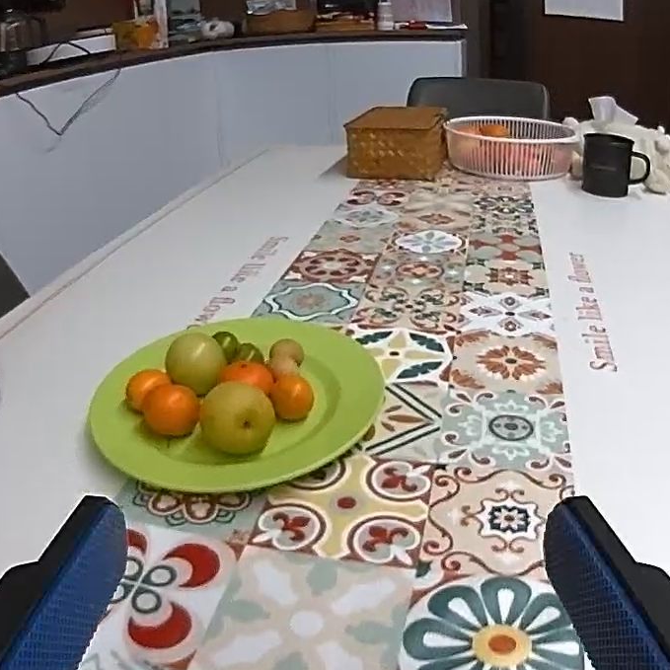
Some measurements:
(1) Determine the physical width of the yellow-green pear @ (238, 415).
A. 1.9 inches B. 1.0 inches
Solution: A
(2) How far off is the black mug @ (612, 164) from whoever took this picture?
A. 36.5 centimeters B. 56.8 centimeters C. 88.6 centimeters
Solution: C
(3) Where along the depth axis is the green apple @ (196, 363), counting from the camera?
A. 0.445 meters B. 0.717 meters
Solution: A
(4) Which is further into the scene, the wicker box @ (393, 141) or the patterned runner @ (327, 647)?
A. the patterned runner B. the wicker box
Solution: B
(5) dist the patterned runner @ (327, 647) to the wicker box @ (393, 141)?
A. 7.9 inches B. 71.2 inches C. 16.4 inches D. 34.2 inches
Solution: D
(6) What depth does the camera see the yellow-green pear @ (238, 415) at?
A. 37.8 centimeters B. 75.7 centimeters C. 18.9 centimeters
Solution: A
